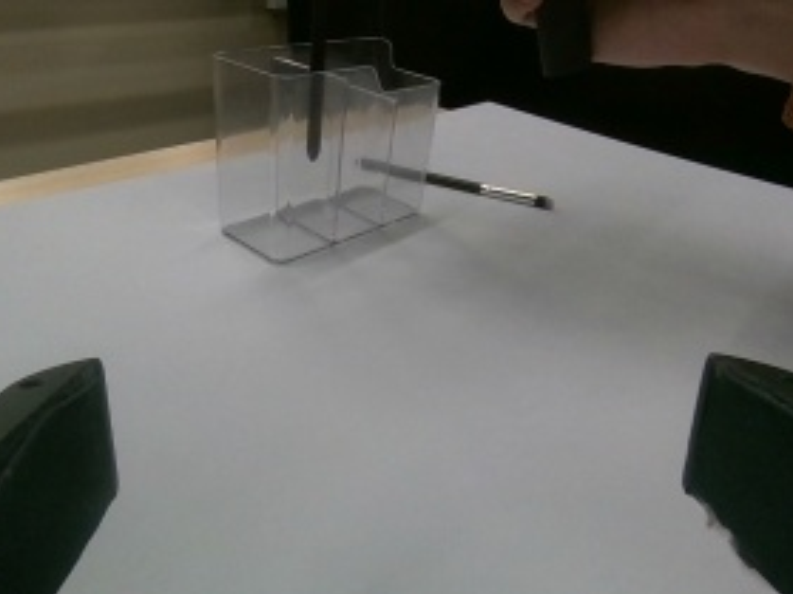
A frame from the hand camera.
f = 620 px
From the image, the width of the organizer at pixel (333, 140) is estimated at 5.1 inches.
The actual distance between the organizer at pixel (333, 140) and the held brush at pixel (314, 98) is close to 1.1 inches.
The range from the camera to the held brush at pixel (314, 98) is 11.9 inches.
